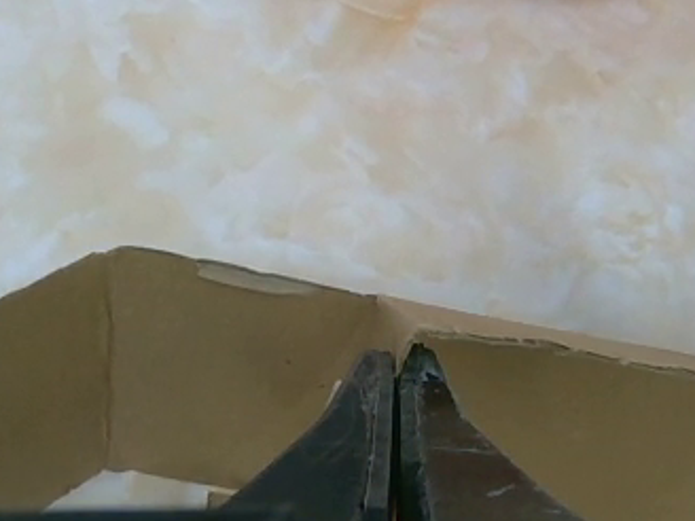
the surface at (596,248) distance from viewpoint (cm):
31.1
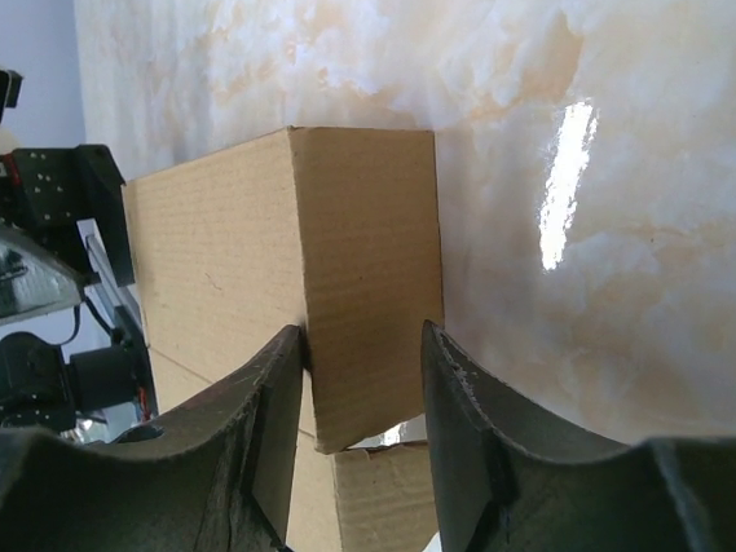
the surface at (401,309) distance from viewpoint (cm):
15.7
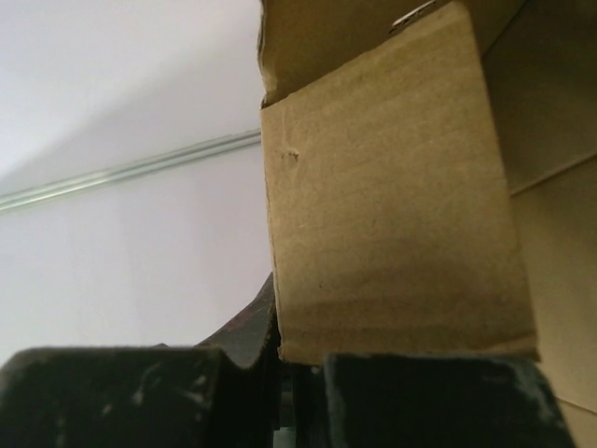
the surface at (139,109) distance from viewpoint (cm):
71.3
